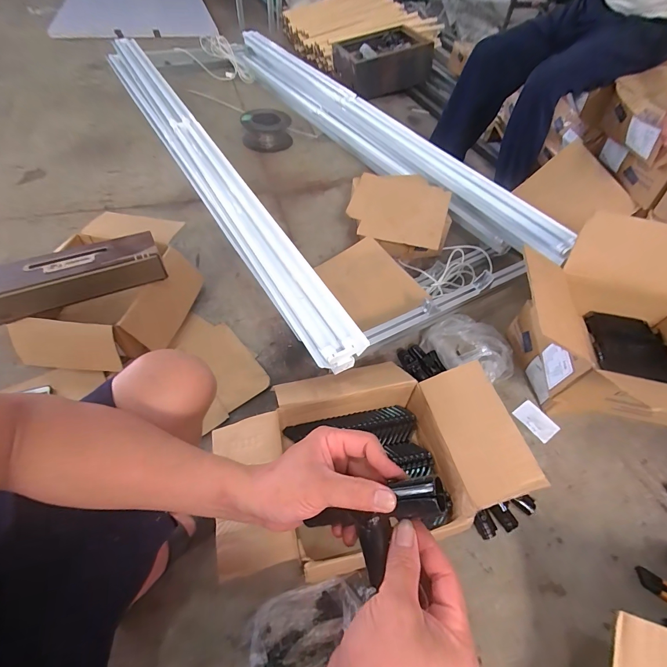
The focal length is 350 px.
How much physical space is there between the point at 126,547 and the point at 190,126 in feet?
5.269

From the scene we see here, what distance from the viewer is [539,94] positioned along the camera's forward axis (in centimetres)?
110.8

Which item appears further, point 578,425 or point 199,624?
point 578,425

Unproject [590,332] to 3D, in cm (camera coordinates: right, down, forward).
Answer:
(64.8, -0.2, 88.3)

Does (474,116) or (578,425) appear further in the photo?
(474,116)

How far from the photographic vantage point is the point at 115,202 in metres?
1.440

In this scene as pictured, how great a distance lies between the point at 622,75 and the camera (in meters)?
1.102

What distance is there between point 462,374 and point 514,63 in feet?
4.419

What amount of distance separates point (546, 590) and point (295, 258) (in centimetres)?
91.0

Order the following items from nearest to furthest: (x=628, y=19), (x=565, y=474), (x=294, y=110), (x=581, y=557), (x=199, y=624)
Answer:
(x=199, y=624)
(x=581, y=557)
(x=565, y=474)
(x=628, y=19)
(x=294, y=110)

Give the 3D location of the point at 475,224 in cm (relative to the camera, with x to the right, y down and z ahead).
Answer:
(49.5, -38.0, 121.7)

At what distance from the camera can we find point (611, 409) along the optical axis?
0.760m

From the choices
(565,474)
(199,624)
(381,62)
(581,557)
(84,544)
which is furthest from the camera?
(381,62)

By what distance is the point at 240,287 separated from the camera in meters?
1.107

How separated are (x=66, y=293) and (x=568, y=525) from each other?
1259 millimetres

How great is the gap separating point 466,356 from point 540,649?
546 millimetres

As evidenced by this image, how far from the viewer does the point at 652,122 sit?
0.983 meters

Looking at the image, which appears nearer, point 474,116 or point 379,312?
point 379,312

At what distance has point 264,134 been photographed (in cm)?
171.5

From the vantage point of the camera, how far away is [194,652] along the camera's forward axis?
0.586 metres

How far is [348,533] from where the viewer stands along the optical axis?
314 mm

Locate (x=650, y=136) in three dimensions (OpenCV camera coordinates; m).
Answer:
(0.908, -0.566, 1.002)

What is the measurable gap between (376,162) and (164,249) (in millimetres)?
1078
